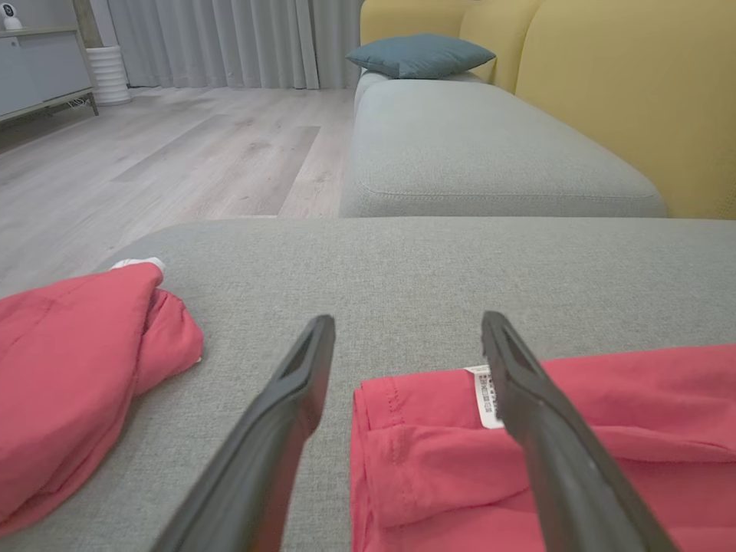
Of the yellow backrest located at [683, 99] and the garment located at [683, 428], nearest the camera position is the garment.
Seen from the camera, the blue pillow located at [418, 54] lies at a depth of 151 cm.
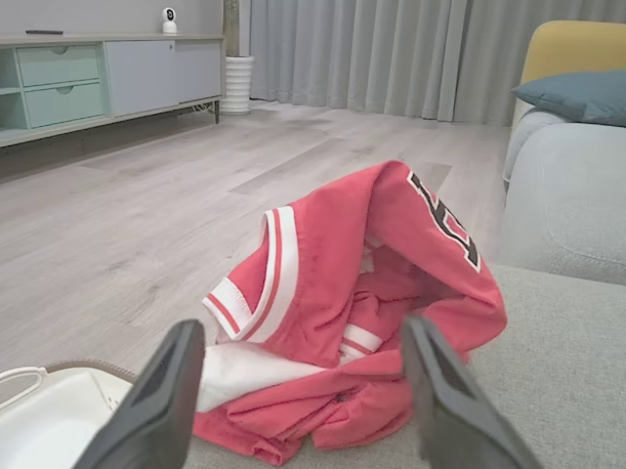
Of the garment located at [351, 308] and the spot at pixel [538, 73], nearest the camera position is the garment located at [351, 308].
Seen from the camera, the spot at pixel [352, 68] lies at a depth of 396 cm.
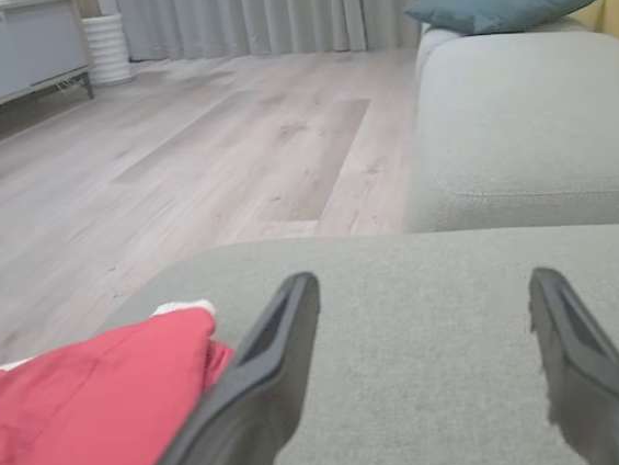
Of the spot at pixel [522, 113] and the pale wood floor located at [49, 185], nearest the camera position is the spot at pixel [522, 113].
Seen from the camera, the teal pillow located at [503, 2] lies at a depth of 154 cm.
